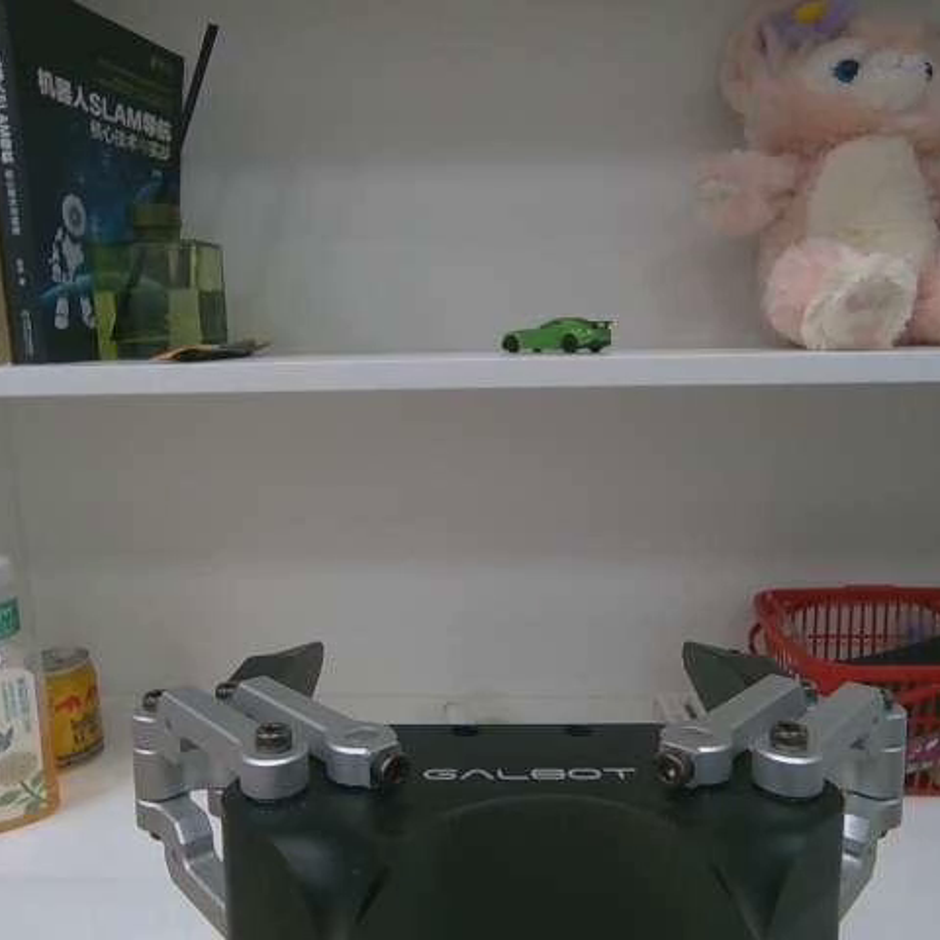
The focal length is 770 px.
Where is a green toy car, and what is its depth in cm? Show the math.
Position in the image: (572, 333)
Edges: (506, 335), (611, 335)
Size in pixels = 611 - 506 = 105 px
Physical size ≈ 7.7 cm
Depth = focal length × physical size / size in pixels = 770 × 7.7 / 105 = 56.5 cm
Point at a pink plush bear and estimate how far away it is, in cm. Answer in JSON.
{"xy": [850, 102], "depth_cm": 55.3}
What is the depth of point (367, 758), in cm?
13.2
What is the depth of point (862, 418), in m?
0.70
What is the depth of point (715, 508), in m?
0.72
